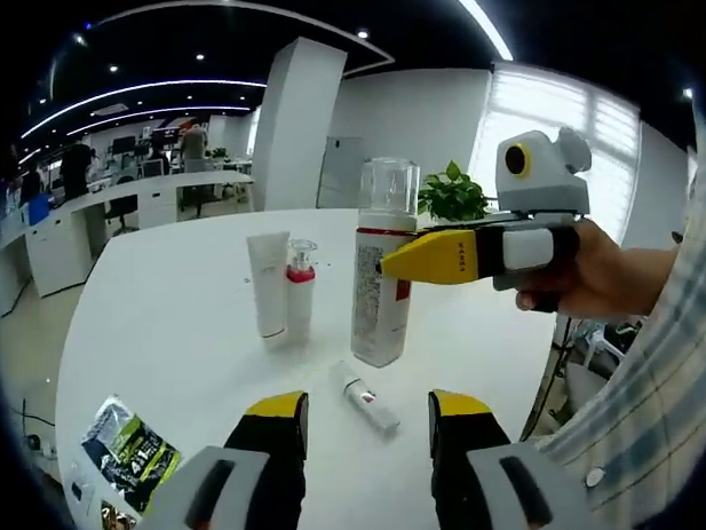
point (461, 181) distance from lens:
98 cm
point (333, 418) distance to camera:
26 cm
point (220, 165) depth (from camera):
382 cm
estimated depth of point (298, 430):
7 cm
point (393, 386) depth (from camera):
32 cm
point (398, 459) distance from lens:
21 cm
